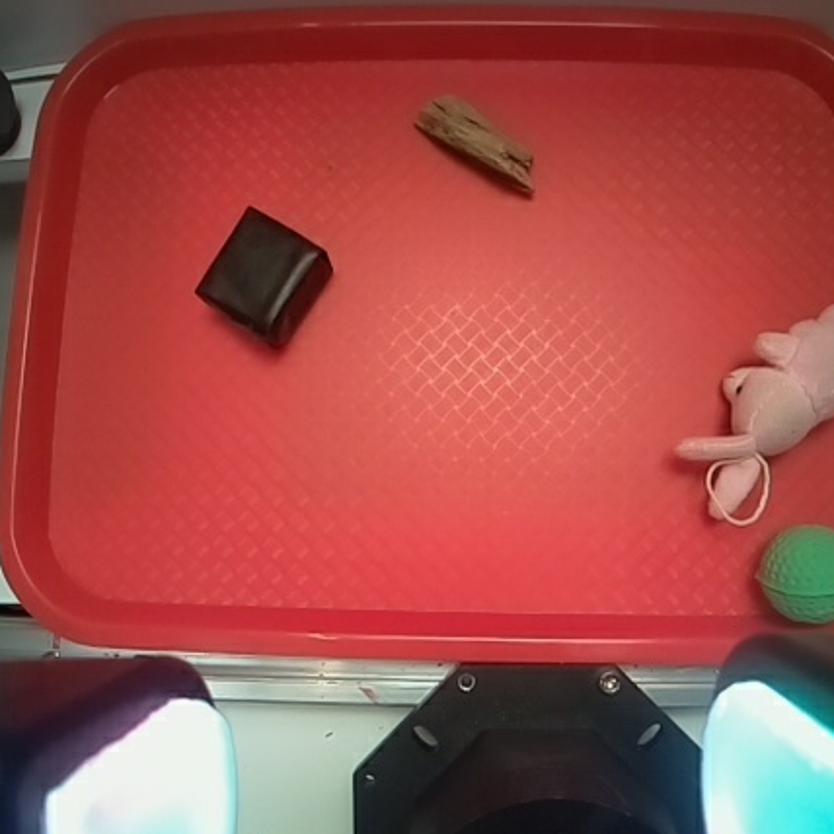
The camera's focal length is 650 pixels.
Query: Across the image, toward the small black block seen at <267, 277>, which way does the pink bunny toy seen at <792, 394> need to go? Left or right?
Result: left
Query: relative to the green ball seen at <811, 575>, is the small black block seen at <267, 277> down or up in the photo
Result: up
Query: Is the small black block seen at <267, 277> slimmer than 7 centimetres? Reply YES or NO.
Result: YES
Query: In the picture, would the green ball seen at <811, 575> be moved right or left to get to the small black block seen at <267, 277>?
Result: left
